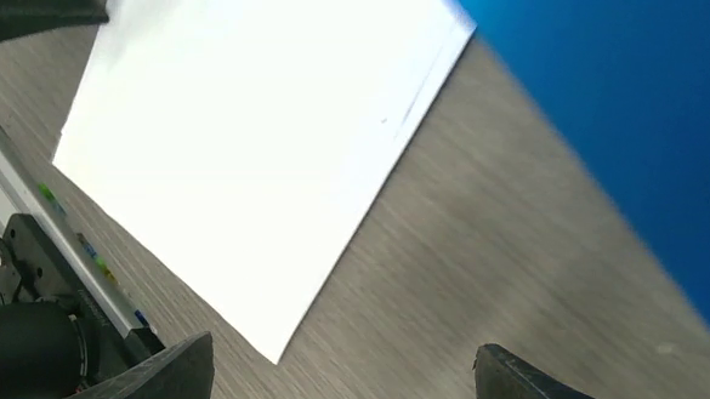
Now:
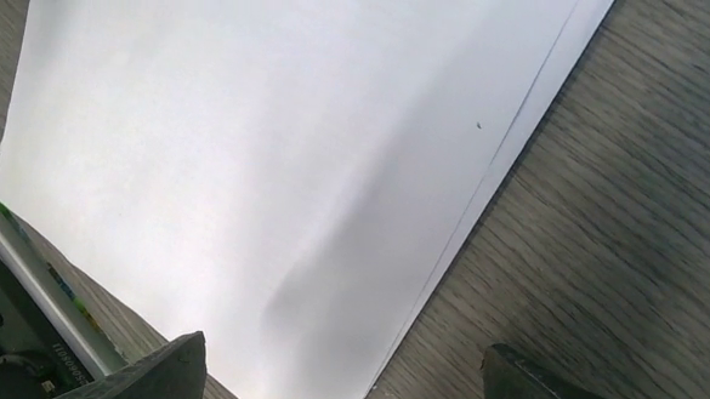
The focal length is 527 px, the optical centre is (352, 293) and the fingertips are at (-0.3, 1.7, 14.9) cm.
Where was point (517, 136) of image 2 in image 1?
[406, 131]
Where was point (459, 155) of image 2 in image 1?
[370, 142]
